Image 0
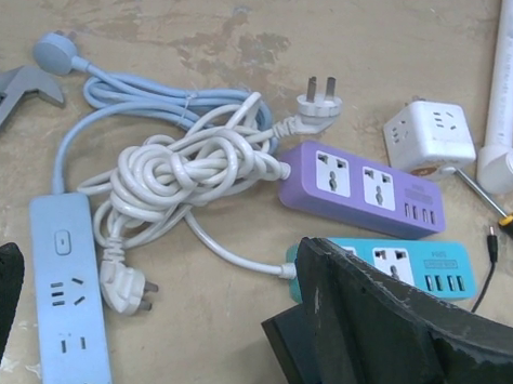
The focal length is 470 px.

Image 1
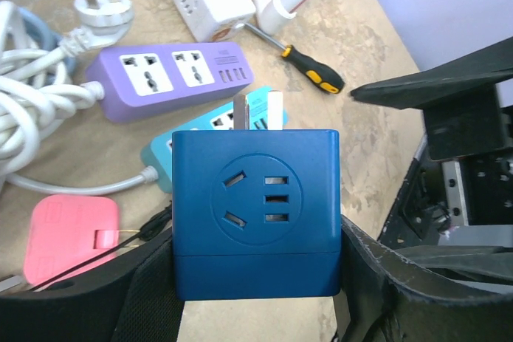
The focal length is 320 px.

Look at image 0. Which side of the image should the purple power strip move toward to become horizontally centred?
Left

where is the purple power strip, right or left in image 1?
Left

